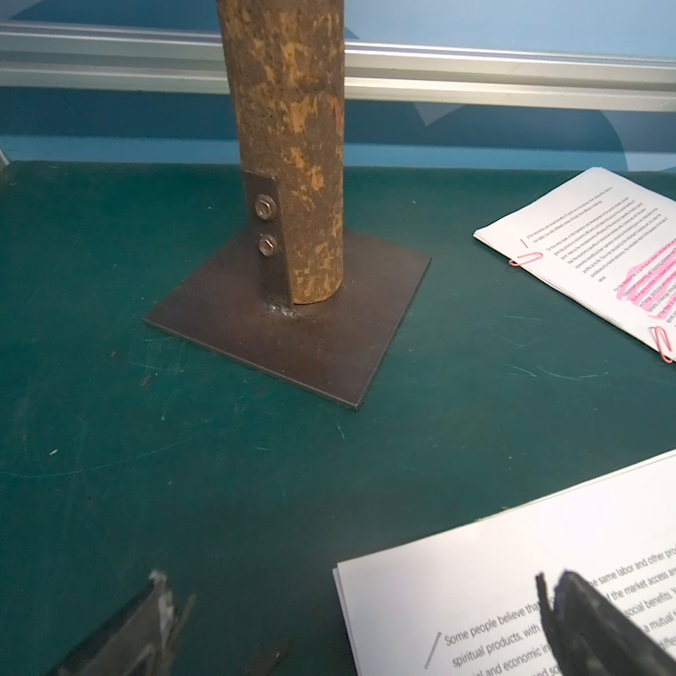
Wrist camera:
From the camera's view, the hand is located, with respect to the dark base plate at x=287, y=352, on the right.
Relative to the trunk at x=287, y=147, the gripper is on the right.
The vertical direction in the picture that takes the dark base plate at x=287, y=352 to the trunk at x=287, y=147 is up.
